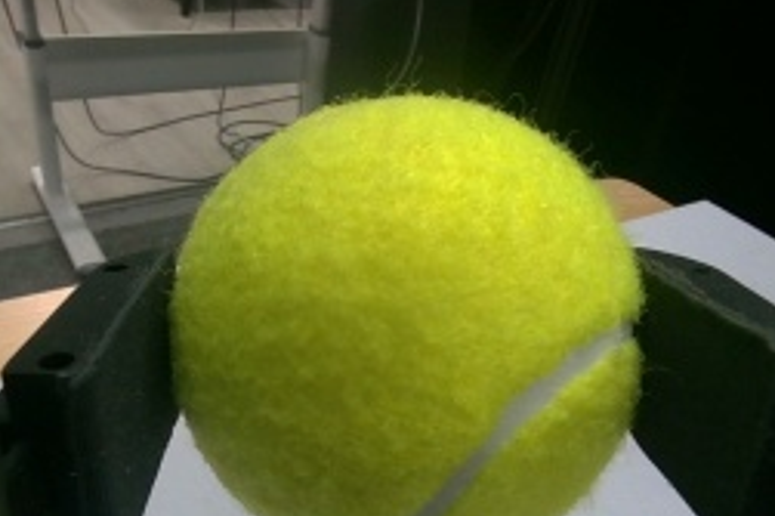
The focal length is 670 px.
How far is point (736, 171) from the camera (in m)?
1.300
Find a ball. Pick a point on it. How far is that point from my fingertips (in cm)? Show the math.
Where the fingertips would meet: at (384, 323), depth ≈ 10.8 cm
Ball: at (402, 332), depth ≈ 8.0 cm
Ahead = object depth − fingertip depth = 8.0 − 10.8 = -2.8 cm
Right of the fingertips ≈ 0.1 cm
Down from the fingertips ≈ 0.2 cm
Straight-line distance = √(ahead² + right² + down²) = √((-2.8)² + 0.1² + 0.2²) = 2.8 cm
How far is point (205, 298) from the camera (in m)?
0.091
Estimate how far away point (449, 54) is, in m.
1.829
